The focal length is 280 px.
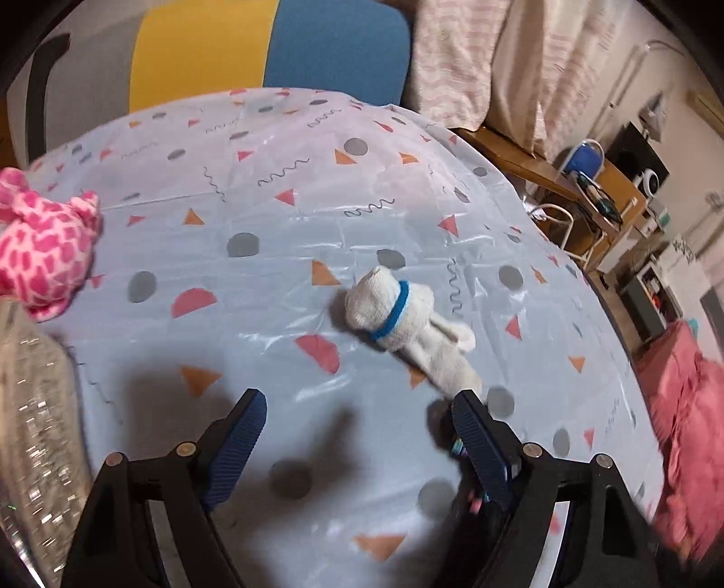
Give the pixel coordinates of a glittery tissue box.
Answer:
(32, 429)

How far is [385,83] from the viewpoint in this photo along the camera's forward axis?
0.547 m

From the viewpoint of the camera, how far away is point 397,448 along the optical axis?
0.174 metres

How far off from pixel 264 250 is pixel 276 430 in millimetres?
151

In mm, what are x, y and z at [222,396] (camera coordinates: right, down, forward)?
(-91, 53, 163)

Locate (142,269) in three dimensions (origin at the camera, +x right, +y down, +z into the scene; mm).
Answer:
(-194, -41, 191)

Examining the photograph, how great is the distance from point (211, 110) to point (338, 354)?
51.9 centimetres

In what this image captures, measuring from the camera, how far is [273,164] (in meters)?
0.291

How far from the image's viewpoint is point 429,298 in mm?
192

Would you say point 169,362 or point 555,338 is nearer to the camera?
point 169,362

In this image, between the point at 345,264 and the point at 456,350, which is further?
the point at 345,264

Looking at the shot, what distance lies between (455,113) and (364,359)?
80.8 centimetres

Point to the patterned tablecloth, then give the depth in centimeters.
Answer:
(271, 217), 25.1 centimeters

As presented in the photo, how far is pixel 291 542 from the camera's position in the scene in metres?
0.124

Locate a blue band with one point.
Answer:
[391,317]

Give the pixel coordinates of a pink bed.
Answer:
(692, 429)

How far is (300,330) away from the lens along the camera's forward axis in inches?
7.98

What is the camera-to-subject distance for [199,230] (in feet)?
0.750

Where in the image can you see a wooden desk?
(565, 177)

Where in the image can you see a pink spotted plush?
(40, 253)

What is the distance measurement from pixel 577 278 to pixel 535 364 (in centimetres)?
25.1

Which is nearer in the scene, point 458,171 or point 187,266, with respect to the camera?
point 187,266

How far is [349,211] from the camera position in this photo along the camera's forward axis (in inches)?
10.92
